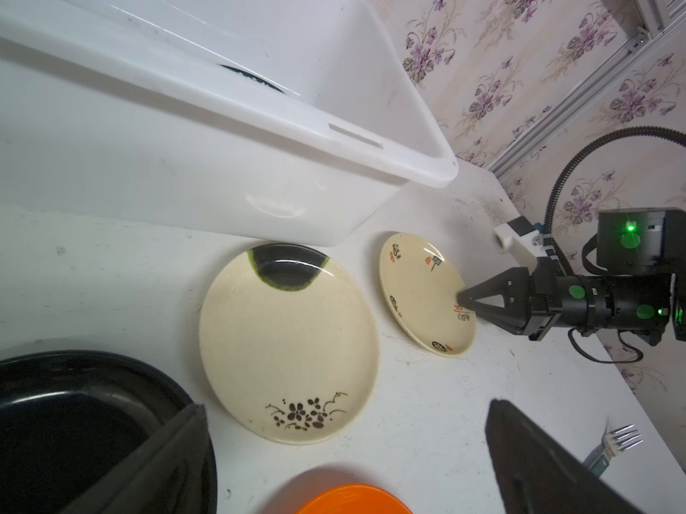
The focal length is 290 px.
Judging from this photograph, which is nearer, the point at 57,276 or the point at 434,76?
the point at 57,276

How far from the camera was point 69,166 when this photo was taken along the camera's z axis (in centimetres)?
16.7

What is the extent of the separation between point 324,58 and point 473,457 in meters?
0.47

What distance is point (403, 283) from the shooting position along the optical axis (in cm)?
35.2

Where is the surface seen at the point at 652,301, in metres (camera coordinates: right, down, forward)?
(0.321, 0.043, 0.291)

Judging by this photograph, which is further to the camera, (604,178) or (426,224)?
(604,178)

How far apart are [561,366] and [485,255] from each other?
0.20 meters

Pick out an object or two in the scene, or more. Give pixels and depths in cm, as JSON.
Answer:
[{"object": "black plate", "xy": [33, 423], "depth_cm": 14.5}]

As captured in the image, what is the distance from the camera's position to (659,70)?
0.58 metres

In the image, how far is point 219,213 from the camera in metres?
0.23

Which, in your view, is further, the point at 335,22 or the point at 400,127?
the point at 335,22

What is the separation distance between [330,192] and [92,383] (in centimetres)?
17.8

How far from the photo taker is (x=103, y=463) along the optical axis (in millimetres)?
152

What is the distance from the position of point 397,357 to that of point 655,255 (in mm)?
270

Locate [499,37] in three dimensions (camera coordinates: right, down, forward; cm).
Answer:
(30.0, -39.2, 53.9)

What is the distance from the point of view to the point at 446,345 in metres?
0.33

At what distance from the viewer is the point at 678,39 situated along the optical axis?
56.3cm

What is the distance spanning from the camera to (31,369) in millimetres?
146
